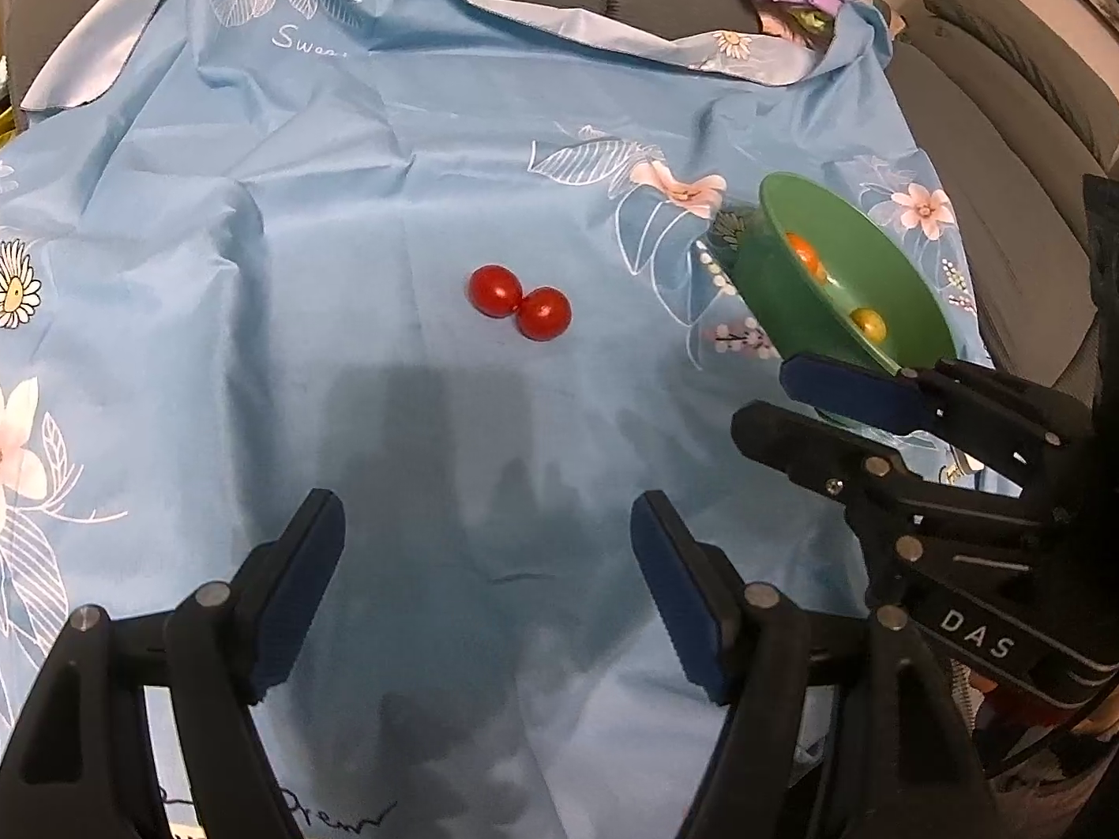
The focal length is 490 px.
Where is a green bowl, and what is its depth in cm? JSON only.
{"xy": [801, 314], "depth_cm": 23.2}
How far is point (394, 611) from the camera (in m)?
0.169
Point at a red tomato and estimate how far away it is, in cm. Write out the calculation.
Pixel: (493, 289)
Opposite edges: (474, 271), (514, 311)
Span in the image = √((514 − 474)² + (311 − 271)²) = 57 px
True span ≈ 3.0 cm
Depth = focal length × true span / span in the image = 490 × 3.0 / 57 = 25.8 cm
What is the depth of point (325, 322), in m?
0.237
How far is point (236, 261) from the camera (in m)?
0.213
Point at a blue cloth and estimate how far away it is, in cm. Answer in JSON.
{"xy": [191, 307], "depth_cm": 19.9}
